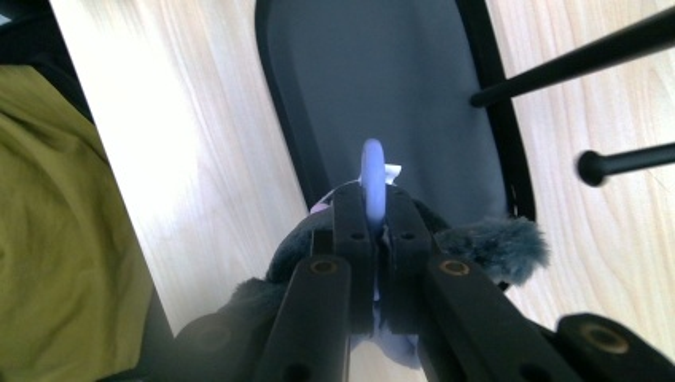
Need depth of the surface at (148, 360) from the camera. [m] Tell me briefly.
The camera is 0.384 m from the surface at (148, 360).

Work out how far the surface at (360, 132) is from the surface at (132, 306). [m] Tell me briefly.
I get 0.296 m.

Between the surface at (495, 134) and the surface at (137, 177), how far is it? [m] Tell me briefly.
Just about 0.284 m.

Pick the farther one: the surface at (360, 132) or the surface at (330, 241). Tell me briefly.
The surface at (360, 132) is farther.

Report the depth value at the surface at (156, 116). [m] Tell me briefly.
Approximately 0.272 m.

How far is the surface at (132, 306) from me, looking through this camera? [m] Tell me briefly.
The depth is 0.355 m.

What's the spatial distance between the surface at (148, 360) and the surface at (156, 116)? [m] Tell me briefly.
The distance is about 0.281 m.

